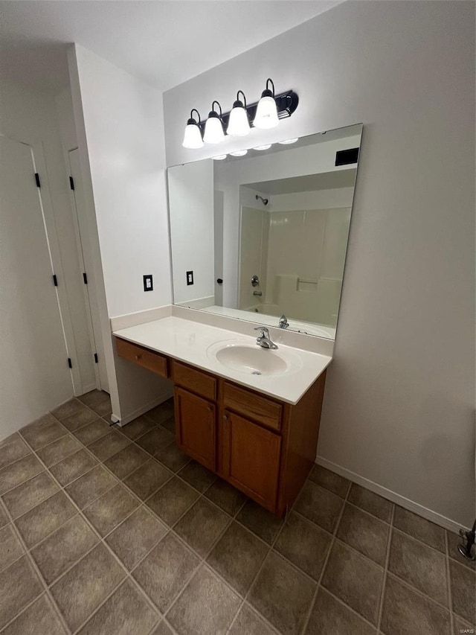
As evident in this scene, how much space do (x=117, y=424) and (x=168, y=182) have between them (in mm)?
1965

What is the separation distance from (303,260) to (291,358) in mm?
587

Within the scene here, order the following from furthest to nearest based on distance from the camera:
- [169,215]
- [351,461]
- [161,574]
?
[169,215] > [351,461] > [161,574]

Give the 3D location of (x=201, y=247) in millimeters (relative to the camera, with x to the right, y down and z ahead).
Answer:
(-287, -555, 1946)

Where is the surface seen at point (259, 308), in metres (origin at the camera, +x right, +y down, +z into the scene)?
(0.15, -0.06, 1.72)

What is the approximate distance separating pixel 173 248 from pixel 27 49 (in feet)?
4.22

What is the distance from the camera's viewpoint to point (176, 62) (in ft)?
4.76

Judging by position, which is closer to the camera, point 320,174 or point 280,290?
point 320,174

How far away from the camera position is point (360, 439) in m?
1.47

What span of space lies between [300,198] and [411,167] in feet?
1.72

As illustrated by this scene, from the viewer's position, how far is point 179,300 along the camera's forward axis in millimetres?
2104

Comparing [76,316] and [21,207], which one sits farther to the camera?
[76,316]

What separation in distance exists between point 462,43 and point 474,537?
6.90 feet

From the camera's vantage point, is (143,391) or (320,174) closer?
(320,174)

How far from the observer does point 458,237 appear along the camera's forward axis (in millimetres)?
1029

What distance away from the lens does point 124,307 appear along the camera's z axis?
1798 mm

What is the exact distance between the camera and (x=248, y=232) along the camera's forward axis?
5.45 ft

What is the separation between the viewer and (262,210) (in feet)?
5.08

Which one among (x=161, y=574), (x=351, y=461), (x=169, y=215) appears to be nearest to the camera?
(x=161, y=574)

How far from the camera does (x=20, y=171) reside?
169cm

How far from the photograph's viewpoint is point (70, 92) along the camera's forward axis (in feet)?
5.59

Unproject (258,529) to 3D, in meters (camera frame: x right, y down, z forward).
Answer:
(0.11, 1.11, 1.28)

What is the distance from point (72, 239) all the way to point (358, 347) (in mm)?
2291
